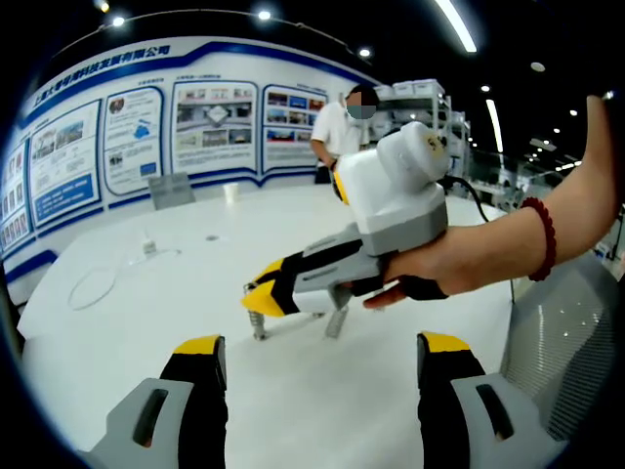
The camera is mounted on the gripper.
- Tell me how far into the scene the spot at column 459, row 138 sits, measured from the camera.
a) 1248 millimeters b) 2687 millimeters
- b
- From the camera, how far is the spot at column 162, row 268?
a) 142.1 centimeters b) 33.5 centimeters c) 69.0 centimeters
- b
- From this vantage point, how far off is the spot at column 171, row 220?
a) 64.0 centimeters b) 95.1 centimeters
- a
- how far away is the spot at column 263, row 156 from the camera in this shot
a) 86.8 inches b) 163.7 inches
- a
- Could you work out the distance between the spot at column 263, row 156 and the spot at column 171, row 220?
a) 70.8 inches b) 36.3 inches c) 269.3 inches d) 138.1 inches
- a
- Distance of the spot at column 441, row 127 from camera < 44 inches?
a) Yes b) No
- b
